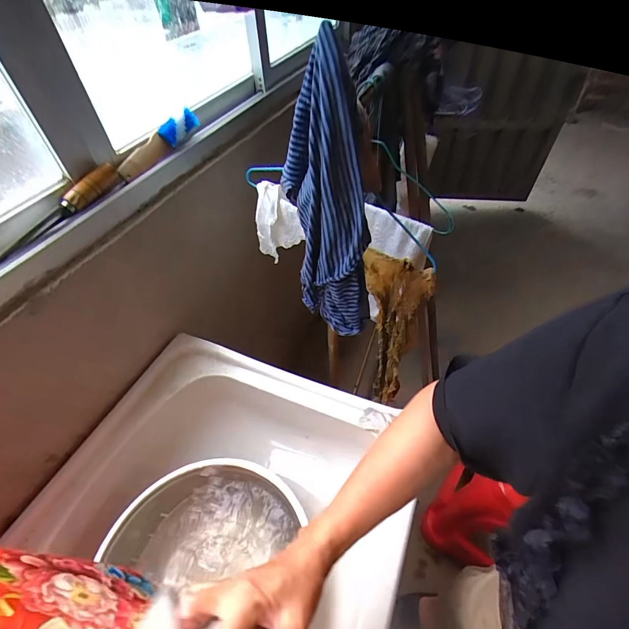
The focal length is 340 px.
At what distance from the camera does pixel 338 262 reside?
0.490 metres

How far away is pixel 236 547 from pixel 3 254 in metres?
0.613

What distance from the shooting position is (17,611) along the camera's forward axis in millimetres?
274

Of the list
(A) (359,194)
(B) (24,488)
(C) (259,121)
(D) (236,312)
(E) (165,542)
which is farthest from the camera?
(D) (236,312)

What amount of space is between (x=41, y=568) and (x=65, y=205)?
0.486m

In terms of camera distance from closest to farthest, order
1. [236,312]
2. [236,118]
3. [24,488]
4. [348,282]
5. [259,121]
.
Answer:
1. [348,282]
2. [24,488]
3. [236,118]
4. [259,121]
5. [236,312]

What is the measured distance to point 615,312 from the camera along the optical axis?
0.662 feet

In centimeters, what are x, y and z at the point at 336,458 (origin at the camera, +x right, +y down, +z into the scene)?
(4.9, 31.6, 75.2)

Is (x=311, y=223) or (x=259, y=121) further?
(x=259, y=121)

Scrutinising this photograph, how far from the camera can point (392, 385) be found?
33.90 inches

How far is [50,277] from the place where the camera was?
0.517m

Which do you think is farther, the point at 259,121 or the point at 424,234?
the point at 259,121

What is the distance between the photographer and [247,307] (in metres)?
1.176

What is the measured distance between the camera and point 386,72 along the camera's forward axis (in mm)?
625

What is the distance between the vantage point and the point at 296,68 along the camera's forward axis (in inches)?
36.37

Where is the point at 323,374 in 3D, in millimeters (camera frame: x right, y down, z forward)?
(37, 263, 1490)

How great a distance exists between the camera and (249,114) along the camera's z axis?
30.83 inches

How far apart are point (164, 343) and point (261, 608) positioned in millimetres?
597

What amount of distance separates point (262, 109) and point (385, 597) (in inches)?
37.90

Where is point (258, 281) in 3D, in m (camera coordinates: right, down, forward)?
(-0.177, -0.103, 1.083)

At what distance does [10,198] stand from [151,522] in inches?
23.52

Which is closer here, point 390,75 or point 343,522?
point 343,522

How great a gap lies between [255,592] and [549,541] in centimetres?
23.3
